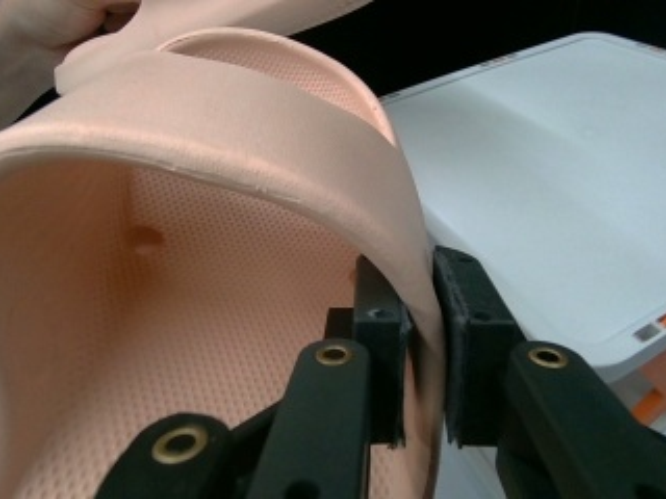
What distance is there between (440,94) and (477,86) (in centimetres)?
2.9

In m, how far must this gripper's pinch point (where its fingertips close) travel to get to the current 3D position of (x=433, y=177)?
0.149

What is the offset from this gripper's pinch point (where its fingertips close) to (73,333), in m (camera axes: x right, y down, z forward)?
(-0.088, 0.016, 0.017)

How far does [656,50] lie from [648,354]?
11.23 inches

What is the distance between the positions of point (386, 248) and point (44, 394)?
0.094 m

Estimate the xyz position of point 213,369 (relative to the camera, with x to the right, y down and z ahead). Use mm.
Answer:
(-35, 35, 135)

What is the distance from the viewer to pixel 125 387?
0.131m

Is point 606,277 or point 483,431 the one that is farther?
point 606,277

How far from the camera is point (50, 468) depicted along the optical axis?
4.29 inches

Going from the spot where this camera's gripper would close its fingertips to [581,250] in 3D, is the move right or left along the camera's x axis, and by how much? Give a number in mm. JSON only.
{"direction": "right", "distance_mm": 92}

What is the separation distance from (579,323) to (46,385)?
0.169m

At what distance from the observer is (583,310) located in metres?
0.167

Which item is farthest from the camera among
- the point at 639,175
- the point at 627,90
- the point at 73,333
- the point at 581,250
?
the point at 627,90

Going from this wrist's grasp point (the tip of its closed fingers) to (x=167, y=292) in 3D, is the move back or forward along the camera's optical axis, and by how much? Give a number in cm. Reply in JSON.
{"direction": "forward", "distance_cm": 4.7}

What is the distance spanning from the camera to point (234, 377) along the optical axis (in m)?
0.132

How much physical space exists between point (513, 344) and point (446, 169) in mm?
194

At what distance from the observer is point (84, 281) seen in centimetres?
13.0

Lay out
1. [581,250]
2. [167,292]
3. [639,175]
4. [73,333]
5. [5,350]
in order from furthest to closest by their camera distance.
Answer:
[639,175], [581,250], [167,292], [73,333], [5,350]

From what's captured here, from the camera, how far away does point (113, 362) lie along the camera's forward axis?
0.456 feet

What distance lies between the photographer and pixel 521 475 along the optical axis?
0.211 ft

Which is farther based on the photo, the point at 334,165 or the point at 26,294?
the point at 26,294

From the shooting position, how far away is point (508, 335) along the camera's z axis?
0.231ft

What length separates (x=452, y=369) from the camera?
0.079 metres

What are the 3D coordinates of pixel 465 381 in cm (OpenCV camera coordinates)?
(2.2, 2.2, 7.3)

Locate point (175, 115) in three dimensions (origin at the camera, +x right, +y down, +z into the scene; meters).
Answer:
(-0.025, -0.022, 0.076)

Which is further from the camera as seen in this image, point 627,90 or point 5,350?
point 627,90
